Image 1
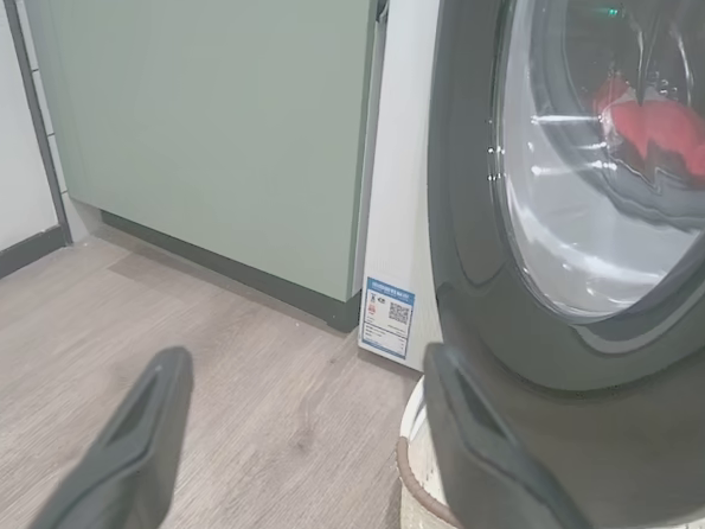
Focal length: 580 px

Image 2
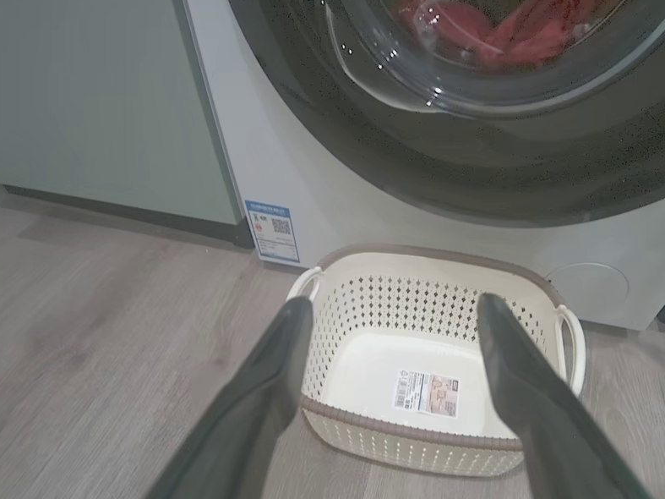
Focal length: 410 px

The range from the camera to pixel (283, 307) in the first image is 0.97 m.
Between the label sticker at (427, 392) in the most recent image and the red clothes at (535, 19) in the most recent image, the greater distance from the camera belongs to the label sticker.
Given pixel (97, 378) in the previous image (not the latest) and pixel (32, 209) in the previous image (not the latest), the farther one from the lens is pixel (32, 209) in the previous image (not the latest).
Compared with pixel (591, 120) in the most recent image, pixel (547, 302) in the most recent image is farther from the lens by 0.09 m.
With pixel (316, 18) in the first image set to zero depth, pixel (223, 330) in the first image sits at 0.25 m.
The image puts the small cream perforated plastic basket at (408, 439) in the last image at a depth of 0.37 m.
